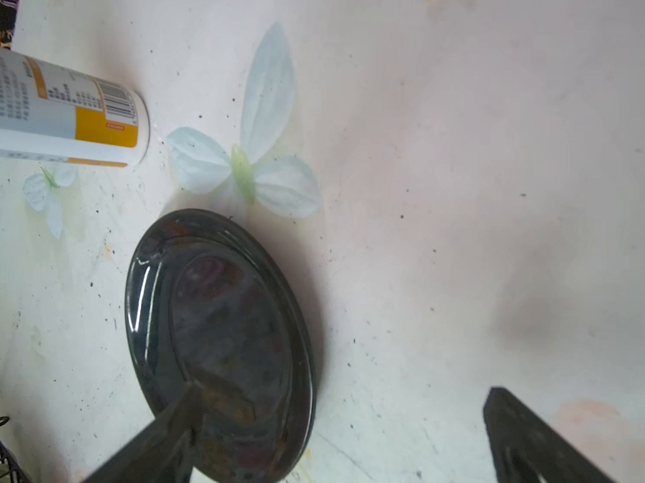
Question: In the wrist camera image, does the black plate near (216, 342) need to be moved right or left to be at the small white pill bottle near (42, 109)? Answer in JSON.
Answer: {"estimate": "left"}

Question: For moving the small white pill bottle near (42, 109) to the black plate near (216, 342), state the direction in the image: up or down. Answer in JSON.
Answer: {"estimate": "down"}

